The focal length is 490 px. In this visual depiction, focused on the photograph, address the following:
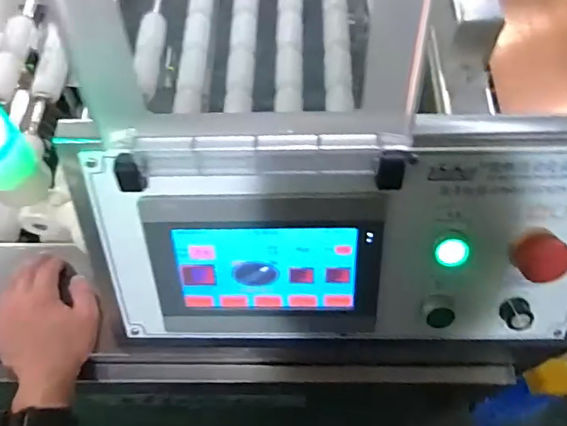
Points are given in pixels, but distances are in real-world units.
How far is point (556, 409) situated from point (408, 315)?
1.44 m

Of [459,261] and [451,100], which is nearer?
[459,261]

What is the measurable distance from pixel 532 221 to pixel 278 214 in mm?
208

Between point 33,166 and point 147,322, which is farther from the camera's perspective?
point 147,322

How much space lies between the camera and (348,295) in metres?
0.44

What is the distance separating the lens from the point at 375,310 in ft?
1.45

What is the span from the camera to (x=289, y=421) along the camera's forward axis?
878 mm

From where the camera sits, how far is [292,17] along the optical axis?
2.870ft

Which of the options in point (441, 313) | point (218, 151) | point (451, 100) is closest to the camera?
point (218, 151)

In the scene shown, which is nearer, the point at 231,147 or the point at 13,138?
the point at 231,147

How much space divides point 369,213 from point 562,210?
0.509ft

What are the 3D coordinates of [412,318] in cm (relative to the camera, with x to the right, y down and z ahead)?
(12.0, 9.8, 45.1)

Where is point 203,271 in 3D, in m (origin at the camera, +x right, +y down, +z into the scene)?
(-0.070, 0.051, 0.428)

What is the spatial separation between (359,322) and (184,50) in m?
0.59

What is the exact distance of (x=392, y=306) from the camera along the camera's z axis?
1.450 ft

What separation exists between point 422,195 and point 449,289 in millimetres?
103

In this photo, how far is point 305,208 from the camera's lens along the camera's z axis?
1.301ft

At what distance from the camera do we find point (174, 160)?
0.36 meters

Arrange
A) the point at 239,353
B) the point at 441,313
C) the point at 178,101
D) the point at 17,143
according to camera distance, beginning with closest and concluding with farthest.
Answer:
the point at 17,143 → the point at 441,313 → the point at 239,353 → the point at 178,101

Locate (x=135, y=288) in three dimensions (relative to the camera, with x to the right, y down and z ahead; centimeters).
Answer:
(-13.5, 6.9, 44.4)

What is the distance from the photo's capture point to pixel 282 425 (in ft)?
2.89

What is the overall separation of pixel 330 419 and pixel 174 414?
28.0cm

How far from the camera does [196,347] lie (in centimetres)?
57.3
